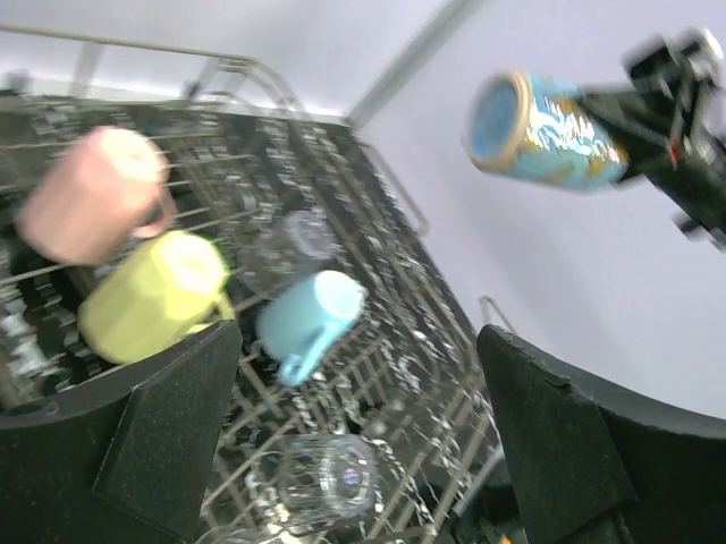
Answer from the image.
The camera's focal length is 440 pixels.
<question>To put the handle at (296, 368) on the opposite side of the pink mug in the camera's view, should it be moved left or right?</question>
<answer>Left</answer>
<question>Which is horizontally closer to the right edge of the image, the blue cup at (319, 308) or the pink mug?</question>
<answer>The blue cup</answer>
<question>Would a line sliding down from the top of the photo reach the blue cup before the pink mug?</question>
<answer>No</answer>
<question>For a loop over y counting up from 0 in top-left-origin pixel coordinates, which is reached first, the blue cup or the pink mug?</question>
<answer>The pink mug</answer>
